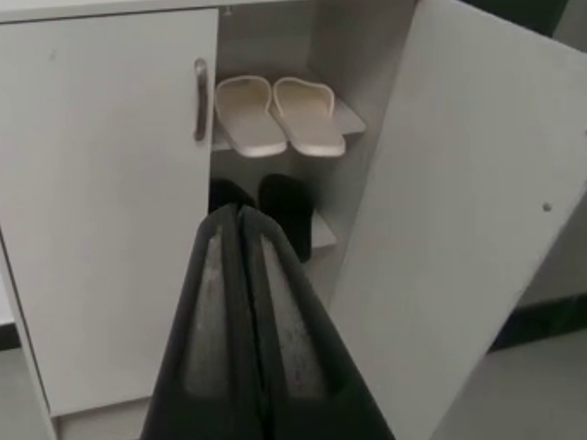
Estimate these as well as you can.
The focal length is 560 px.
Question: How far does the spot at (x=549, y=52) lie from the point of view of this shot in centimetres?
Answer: 55.2 cm.

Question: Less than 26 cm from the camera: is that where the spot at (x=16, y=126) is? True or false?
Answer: False.

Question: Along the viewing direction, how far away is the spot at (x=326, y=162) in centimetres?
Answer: 92.7 cm.

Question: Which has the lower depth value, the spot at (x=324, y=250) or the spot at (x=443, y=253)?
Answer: The spot at (x=443, y=253).

